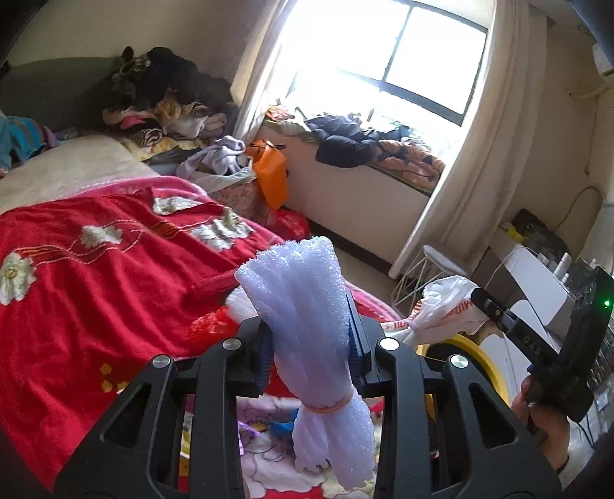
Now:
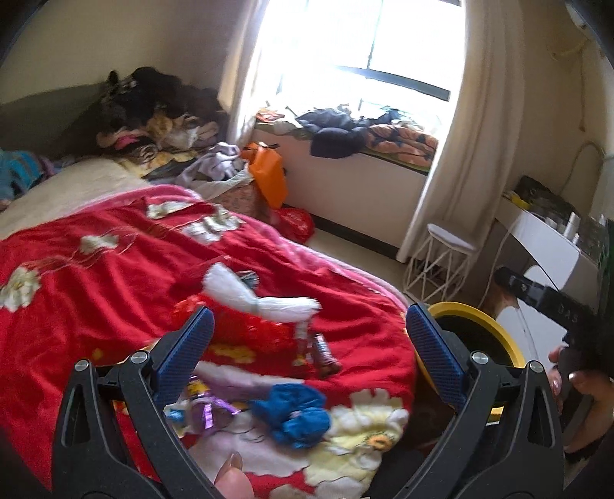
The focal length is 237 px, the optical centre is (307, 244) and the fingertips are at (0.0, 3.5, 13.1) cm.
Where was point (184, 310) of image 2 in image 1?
[206, 331]
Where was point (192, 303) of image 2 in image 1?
[213, 323]
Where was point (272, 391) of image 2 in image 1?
[292, 414]
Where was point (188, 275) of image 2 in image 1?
[201, 287]
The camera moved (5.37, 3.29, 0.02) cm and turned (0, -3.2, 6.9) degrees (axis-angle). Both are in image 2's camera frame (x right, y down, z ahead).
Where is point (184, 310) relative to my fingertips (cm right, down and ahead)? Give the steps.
Same point in image 1: (206, 331)
Lens distortion: too large to triangulate
Depth ≈ 24.5 cm
Right of the camera ≈ -14.4 cm
Down from the camera ≈ 7.8 cm
From the fingertips = (right, down, depth) − fingertips = (-14.4, 7.8, 24.5) − (0.0, 3.5, 13.1) = (-14.4, 4.3, 11.4) cm
Between the fingers? no
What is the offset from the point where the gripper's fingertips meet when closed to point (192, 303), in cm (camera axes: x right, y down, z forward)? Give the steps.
Same point in image 1: (213, 323)
Lens distortion: too large to triangulate
Depth ≈ 25.5 cm
Right of the camera ≈ -13.8 cm
Down from the camera ≈ 7.1 cm
From the fingertips = (right, down, depth) − fingertips = (-13.8, 7.1, 25.5) − (0.0, 3.5, 13.1) = (-13.8, 3.6, 12.4) cm
Between the fingers? no
